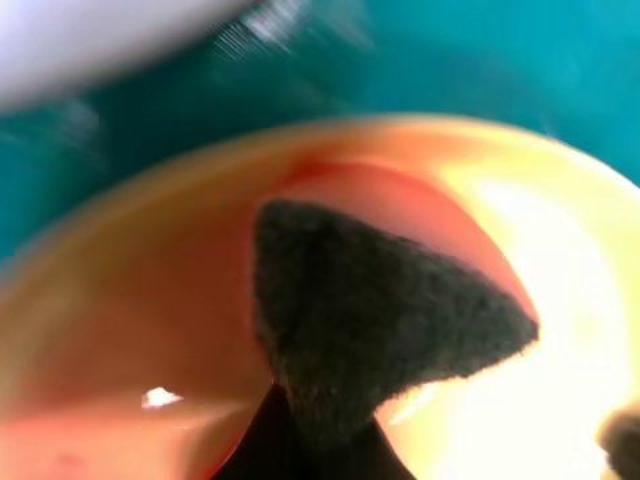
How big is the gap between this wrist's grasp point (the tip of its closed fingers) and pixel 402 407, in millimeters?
25

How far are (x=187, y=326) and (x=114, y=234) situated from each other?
0.076ft

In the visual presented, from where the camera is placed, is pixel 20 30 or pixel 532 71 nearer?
pixel 20 30

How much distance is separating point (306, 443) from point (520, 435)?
7.6cm

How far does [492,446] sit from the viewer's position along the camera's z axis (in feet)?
0.379

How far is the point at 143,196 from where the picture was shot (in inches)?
3.08

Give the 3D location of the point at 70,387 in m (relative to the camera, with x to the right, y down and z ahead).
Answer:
(-0.050, 0.030, 0.086)

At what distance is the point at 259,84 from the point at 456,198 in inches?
1.87

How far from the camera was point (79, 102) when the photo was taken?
7.5cm

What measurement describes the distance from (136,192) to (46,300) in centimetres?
2.7

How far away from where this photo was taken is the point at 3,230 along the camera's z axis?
77mm

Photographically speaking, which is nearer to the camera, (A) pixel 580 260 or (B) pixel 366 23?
(B) pixel 366 23

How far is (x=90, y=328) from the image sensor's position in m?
0.083

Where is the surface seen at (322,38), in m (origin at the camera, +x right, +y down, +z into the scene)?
(0.000, -0.038, 0.081)

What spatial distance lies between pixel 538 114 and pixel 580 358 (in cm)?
6.5

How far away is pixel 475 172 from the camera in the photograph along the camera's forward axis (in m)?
0.092

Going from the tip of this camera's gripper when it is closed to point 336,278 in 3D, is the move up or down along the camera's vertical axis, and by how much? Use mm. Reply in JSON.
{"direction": "up", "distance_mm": 28}

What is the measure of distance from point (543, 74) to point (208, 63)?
7.1 centimetres

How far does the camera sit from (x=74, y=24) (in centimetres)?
6.9

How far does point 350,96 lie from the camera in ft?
0.274

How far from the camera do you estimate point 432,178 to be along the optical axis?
0.091m

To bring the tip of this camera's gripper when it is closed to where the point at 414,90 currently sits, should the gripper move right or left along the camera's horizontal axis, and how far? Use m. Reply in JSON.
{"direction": "right", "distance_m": 0.021}

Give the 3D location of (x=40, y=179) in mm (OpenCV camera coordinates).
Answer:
(-50, -11, 77)

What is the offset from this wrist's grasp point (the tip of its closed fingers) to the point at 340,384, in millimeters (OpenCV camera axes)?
(6, -10, -24)

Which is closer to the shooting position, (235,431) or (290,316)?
(290,316)
